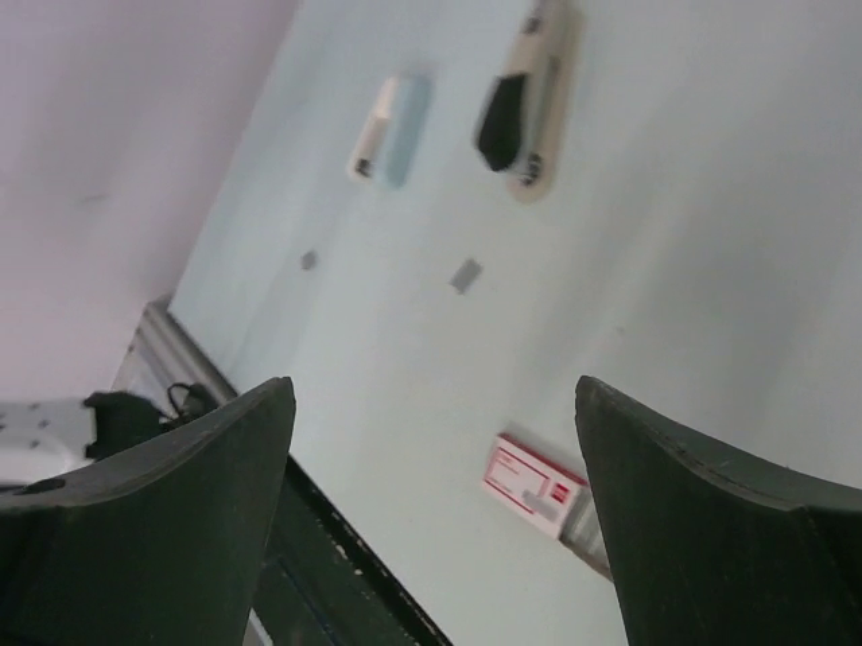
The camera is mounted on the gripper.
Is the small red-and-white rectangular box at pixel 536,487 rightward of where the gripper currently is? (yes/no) yes
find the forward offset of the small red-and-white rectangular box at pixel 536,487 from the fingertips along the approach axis It's 0.051 m.
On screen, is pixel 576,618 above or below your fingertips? Pixel 576,618 appears below the fingertips in the photo.
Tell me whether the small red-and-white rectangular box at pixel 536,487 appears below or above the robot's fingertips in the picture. In the picture, the small red-and-white rectangular box at pixel 536,487 is below the robot's fingertips.
